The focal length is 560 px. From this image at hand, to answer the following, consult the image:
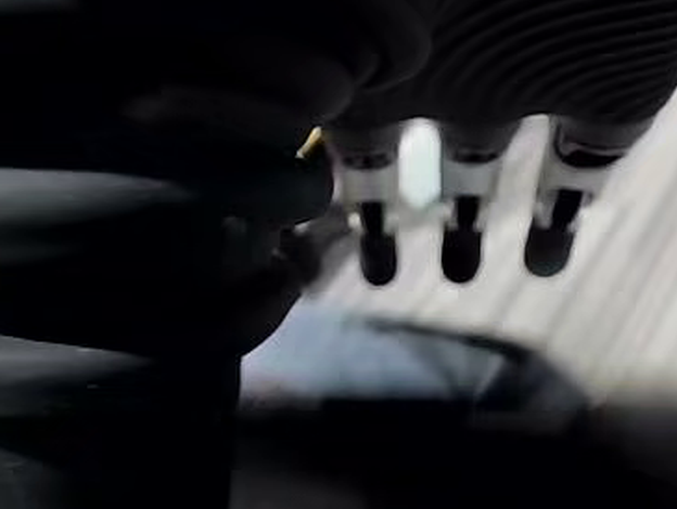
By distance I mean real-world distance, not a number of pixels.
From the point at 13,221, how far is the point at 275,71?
0.029 m

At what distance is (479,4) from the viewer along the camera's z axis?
70 mm

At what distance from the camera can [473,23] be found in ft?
0.242

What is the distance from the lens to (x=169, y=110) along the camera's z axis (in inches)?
2.23

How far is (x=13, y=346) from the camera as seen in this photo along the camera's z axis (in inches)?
2.60

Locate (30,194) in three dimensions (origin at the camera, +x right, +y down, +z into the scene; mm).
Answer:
(-29, -5, 56)

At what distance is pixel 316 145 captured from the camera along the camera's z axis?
0.295 ft

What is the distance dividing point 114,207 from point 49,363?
0.022 metres

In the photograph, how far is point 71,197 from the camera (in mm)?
57

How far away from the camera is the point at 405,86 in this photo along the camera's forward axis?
0.097 metres

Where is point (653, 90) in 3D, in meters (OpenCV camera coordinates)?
(0.048, -0.025, 0.086)

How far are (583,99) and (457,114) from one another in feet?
0.075

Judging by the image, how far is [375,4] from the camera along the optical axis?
0.060 meters

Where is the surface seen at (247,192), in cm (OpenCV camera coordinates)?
(-1.1, -0.7, 7.1)

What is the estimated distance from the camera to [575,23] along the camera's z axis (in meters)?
0.069
